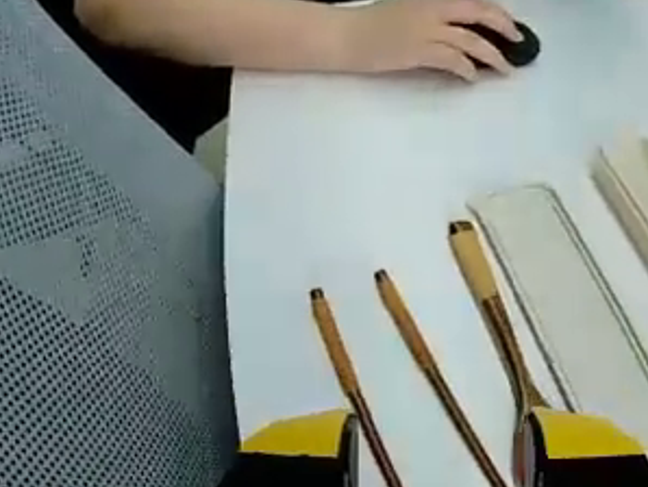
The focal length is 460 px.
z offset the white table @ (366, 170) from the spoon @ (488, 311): 2.8 inches
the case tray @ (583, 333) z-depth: 8.7 inches
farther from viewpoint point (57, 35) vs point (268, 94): point (268, 94)
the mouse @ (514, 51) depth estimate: 13.2 inches
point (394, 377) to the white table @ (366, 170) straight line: 5.6 inches
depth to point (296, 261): 10.9 inches
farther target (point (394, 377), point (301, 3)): point (301, 3)
